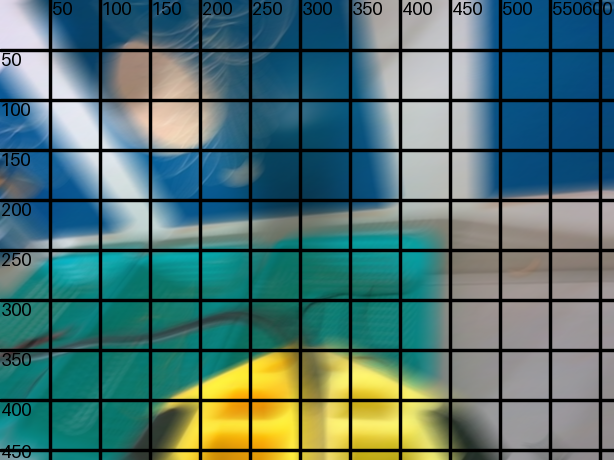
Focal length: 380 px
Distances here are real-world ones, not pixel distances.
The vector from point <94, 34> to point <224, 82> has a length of 186 mm.
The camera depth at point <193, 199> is 666 mm.
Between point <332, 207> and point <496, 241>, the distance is 257 mm.
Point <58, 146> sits 655 mm from the camera.
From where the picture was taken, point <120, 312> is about 654 mm away.
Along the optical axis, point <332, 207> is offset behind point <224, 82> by 99 mm.
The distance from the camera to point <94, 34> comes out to 502 mm.
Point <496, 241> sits 574 mm from the camera.
